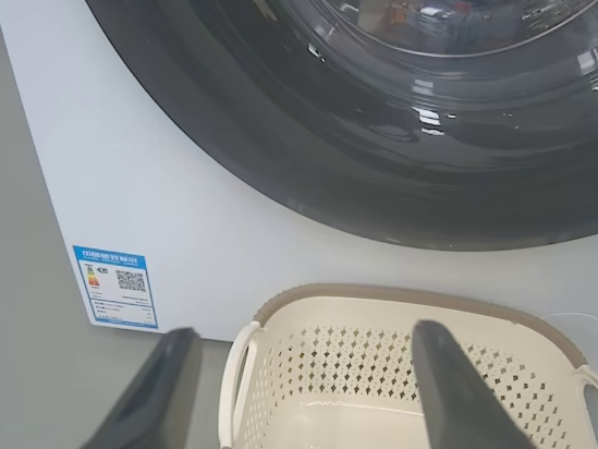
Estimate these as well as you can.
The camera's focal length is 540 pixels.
**Question:** Estimate the depth separation of the spot at <468, 324> relative to the spot at <341, 152>.
a. 5.5 centimeters b. 8.0 centimeters c. 3.7 centimeters d. 11.6 centimeters
**Answer:** d.

**Question:** Let me know the depth of the blue label sticker located at <116, 287>.
a. 25.4 centimeters b. 51.7 centimeters
**Answer:** b.

**Question:** How far away from the viewer does the washing machine door located at <235, 116> sit?
a. 33.6 centimeters b. 17.8 centimeters c. 9.4 centimeters
**Answer:** a.

**Question:** Am I right that the spot at <380, 121> is closer to the camera than the spot at <245, 199>, or not?
a. No b. Yes
**Answer:** b.

**Question:** How far from the camera would you say the spot at <407, 225> is?
a. 22.5 centimeters b. 36.5 centimeters c. 13.8 centimeters
**Answer:** b.

**Question:** How far is the blue label sticker located at <116, 287> to the washing machine door located at <235, 116>?
a. 17.8 centimeters b. 55.7 centimeters c. 38.1 centimeters d. 26.0 centimeters
**Answer:** d.

**Question:** So how far away from us is the spot at <270, 289> in this picture?
a. 32.1 centimeters b. 48.8 centimeters
**Answer:** b.

